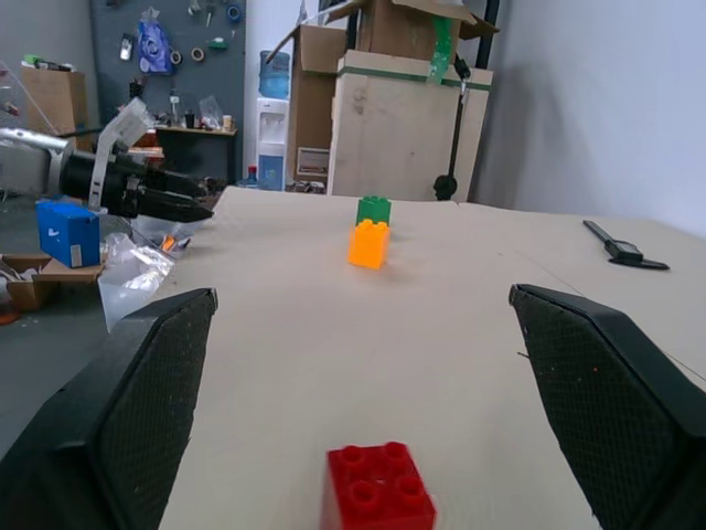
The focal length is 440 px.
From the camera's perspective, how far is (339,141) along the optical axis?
4.064ft

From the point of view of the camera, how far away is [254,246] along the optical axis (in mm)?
461

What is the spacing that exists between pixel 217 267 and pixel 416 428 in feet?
0.803

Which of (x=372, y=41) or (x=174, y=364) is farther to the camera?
(x=372, y=41)

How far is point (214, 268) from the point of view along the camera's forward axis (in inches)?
15.64

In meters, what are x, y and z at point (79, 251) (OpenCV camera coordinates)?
(-0.992, -0.050, 1.615)

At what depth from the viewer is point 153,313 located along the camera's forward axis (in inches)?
3.18

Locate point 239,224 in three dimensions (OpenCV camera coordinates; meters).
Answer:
(-0.127, -0.048, 0.524)

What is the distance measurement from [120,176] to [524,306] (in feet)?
1.383

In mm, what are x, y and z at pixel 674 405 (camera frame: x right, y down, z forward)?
(46, 20, 59)

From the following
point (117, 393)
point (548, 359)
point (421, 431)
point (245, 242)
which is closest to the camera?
point (117, 393)

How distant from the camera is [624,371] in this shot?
0.216 feet

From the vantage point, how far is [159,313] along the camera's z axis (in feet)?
0.264

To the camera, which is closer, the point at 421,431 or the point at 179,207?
the point at 421,431

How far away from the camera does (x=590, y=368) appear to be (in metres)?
0.074

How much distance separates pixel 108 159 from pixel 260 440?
32.9cm

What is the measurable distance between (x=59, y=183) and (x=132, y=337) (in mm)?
412

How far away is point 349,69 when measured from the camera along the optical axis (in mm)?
1177

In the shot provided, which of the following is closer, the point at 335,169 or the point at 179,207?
the point at 179,207

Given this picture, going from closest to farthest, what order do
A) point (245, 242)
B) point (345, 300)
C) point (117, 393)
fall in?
point (117, 393) → point (345, 300) → point (245, 242)

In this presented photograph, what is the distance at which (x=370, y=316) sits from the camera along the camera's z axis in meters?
0.345

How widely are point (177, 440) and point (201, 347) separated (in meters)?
0.022

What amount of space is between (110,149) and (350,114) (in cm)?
89.6
